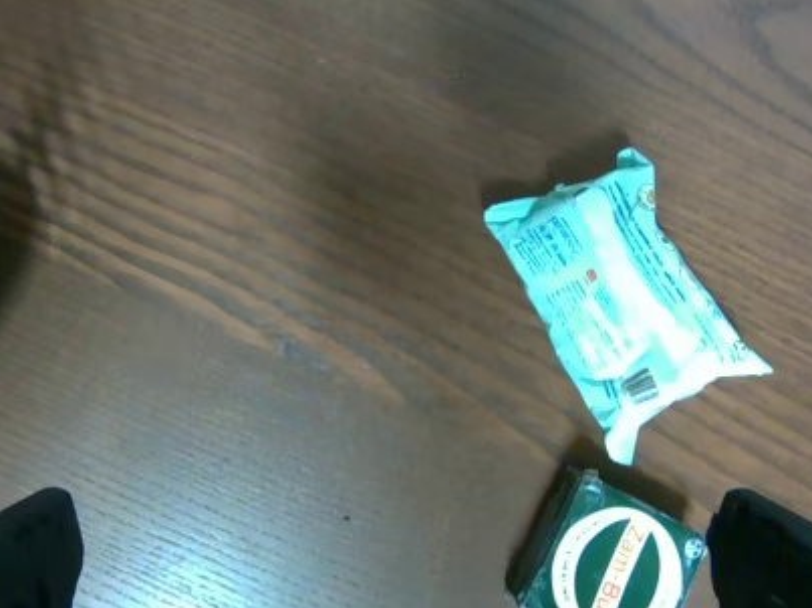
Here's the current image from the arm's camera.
After going 10 centimeters forward, am I still short of the small crinkled packet? (Y/N) Answer: Y.
Find the left/right offset of the small crinkled packet relative to the tips of the gripper. Tell me briefly. Answer: 10.8 centimeters right, roughly.
